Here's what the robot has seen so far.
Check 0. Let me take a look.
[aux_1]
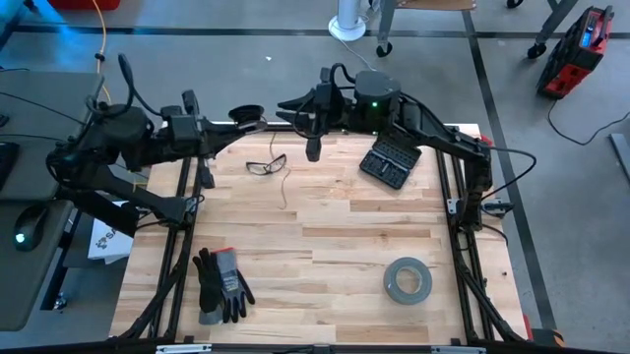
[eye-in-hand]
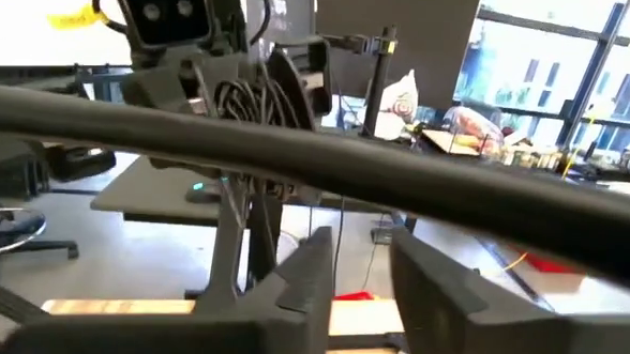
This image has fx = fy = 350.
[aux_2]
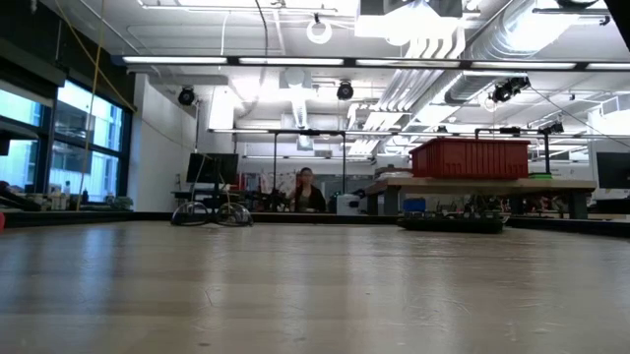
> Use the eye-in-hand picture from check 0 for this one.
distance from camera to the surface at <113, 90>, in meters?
2.72 m.
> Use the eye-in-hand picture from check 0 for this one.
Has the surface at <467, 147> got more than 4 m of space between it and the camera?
No.
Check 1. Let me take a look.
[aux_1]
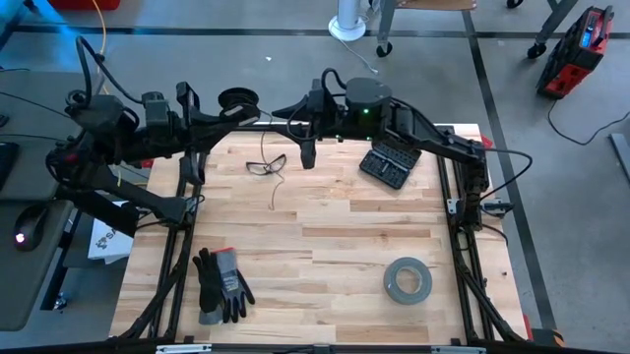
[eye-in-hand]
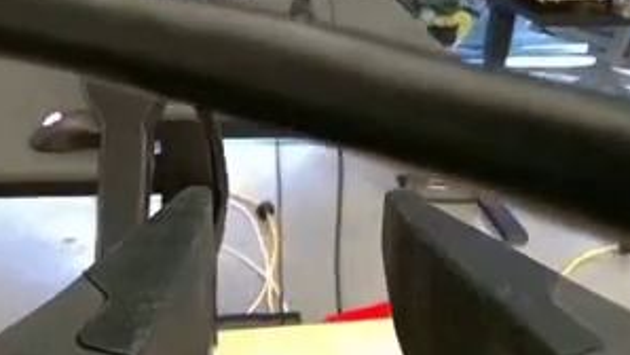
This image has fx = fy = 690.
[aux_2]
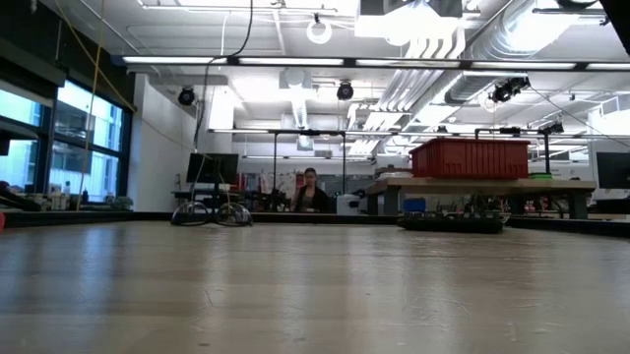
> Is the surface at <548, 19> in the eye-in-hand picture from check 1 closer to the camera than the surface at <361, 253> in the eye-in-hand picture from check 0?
Yes.
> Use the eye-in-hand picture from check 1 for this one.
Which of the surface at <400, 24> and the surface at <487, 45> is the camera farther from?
The surface at <487, 45>.
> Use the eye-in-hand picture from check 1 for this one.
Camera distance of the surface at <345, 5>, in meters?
1.17 m.
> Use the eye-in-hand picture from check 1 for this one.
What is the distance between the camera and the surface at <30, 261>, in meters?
2.04 m.
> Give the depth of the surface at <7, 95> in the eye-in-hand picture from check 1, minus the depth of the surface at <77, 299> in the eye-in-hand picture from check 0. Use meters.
-0.73 m.
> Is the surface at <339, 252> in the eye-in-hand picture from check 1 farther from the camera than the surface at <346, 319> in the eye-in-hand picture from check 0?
Yes.
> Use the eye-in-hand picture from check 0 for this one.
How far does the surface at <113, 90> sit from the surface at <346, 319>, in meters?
2.73 m.
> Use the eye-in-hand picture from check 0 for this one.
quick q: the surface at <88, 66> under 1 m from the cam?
No.
